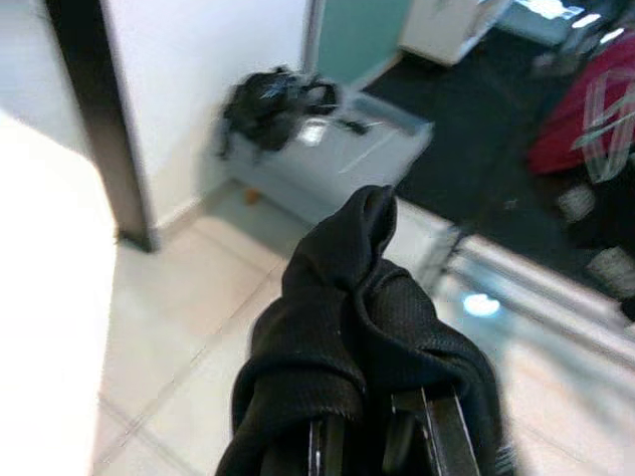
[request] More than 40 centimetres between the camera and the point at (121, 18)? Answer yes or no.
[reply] Yes
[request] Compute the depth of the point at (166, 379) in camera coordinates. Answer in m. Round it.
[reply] 1.02 metres
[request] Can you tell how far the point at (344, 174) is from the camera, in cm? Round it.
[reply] 109 centimetres
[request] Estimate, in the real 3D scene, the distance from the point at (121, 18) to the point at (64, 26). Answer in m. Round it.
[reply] 0.12 metres
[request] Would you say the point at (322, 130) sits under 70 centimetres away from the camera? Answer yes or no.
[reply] No
